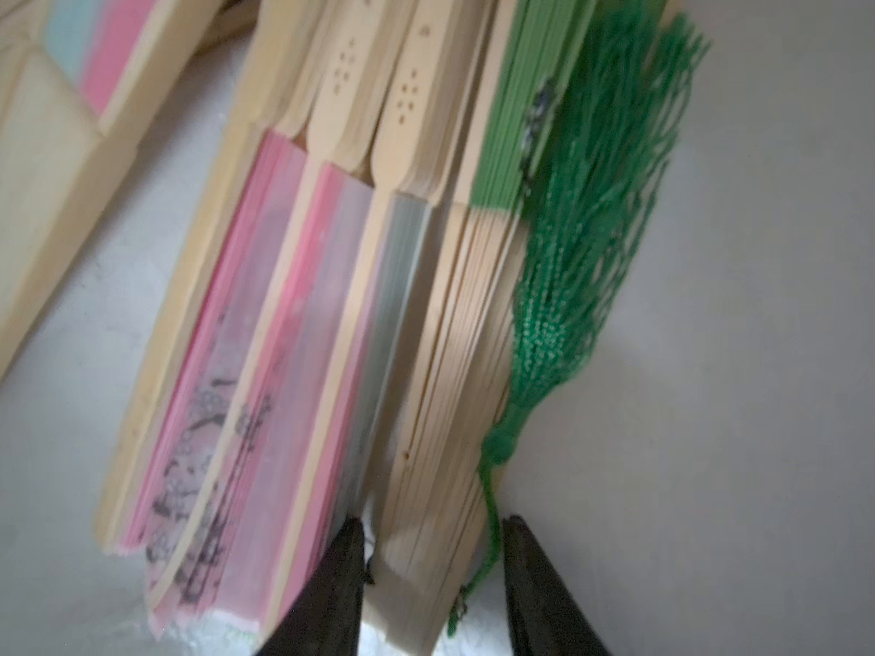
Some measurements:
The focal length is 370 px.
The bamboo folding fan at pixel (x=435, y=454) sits 0.025 meters from the gripper's fingertips.
